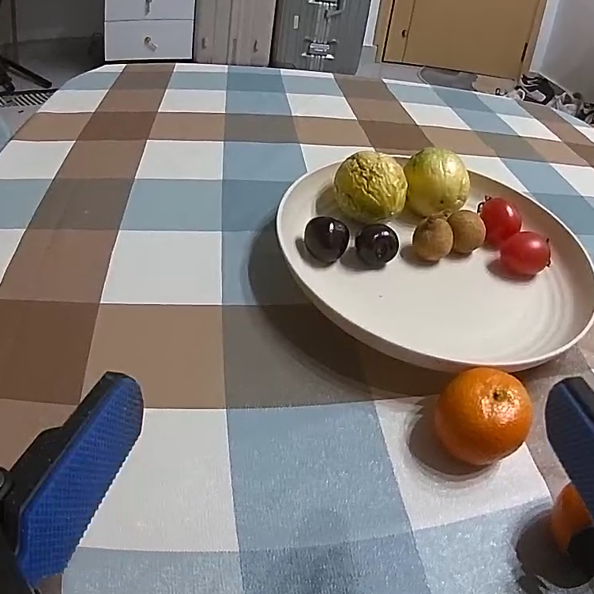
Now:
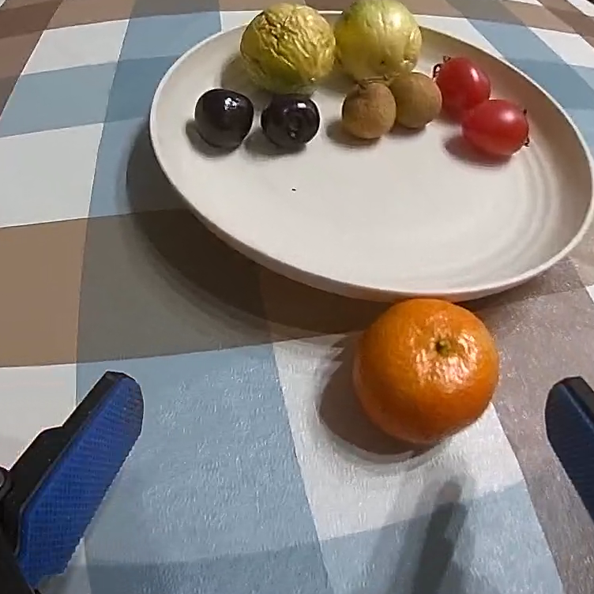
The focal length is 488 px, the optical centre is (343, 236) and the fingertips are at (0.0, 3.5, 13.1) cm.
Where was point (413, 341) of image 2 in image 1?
[478, 391]
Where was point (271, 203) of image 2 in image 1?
[365, 303]
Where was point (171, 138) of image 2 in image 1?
[290, 251]
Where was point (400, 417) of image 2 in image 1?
[469, 443]
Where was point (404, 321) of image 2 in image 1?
[471, 380]
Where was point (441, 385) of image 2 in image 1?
[498, 419]
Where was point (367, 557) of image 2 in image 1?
[447, 543]
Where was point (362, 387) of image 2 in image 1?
[441, 427]
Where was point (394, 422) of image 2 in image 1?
[465, 448]
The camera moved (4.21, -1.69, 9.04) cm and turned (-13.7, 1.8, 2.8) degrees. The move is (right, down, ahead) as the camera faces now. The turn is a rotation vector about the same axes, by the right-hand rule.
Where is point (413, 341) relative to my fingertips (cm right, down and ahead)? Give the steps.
Same point in image 1: (478, 391)
Lens distortion: too large to triangulate
Estimated depth ≈ 16.4 cm
Right of the camera = (x - centre x) * depth / focal length = (413 - 343) * 16.4 / 488 = 2.4 cm
Down from the camera = (y - centre y) * depth / focal length = (341 - 236) * 16.4 / 488 = 3.5 cm
From the fingertips = (right, down, depth) - fingertips = (2.4, 3.5, 16.4) - (0.0, 3.5, 13.1) = (2.4, 0.0, 3.3) cm
Between the fingers? no
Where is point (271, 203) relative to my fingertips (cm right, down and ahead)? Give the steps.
Same point in image 1: (365, 303)
Lens distortion: small
Without the rotation = (365, 303) rotated by (13.7, -1.8, -2.8) degrees = (350, 185)
Parallax in x = 350 - 271 = 79 px
Pixels from centre = 350 - 343 = 7 px
Depth = (focal length * move right - pixels from centre * move ahead) / parallax = (488 * 4.21 - 7 * 9.04) / 79 = (2054.48 - 63.28) / 79 = 1991.2 / 79 = 25.2 cm
Right of the camera = (x - centre x) * depth / focal length = (271 - 343) * 25.2 / 488 = -3.7 cm
Down from the camera = (y - centre y) * depth / focal length = (203 - 236) * 25.2 / 488 = -1.7 cm
From the fingertips = (right, down, depth) - fingertips = (-3.7, -1.7, 25.2) - (0.0, 3.5, 13.1) = (-3.7, -5.2, 12.1) cm
Between the fingers? no
